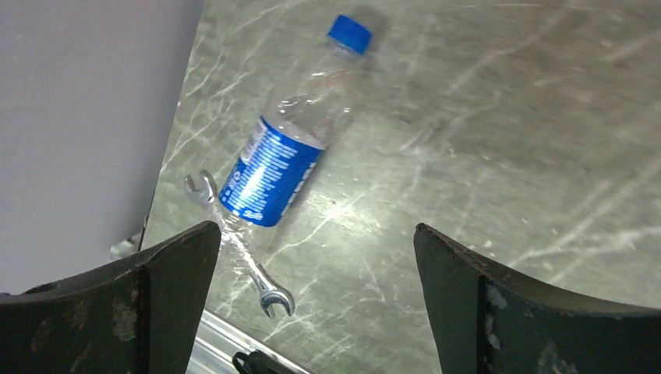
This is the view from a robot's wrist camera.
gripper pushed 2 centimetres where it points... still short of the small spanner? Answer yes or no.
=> Yes
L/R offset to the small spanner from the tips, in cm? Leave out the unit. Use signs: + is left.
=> 5
